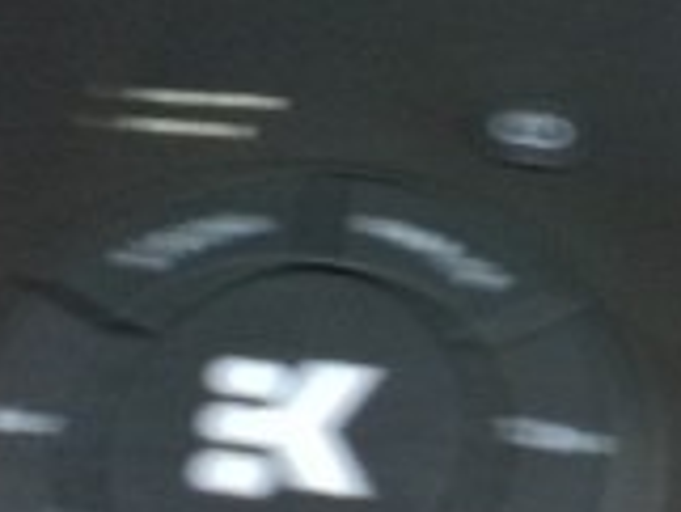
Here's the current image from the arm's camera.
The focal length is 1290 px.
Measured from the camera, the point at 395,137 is 6.0 inches away.
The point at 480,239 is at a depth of 5.6 inches.
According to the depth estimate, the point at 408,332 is 5.3 inches from the camera.
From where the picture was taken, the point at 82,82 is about 6.2 inches away.
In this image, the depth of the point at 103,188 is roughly 5.8 inches.
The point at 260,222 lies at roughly 5.6 inches from the camera.
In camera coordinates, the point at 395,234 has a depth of 5.6 inches.
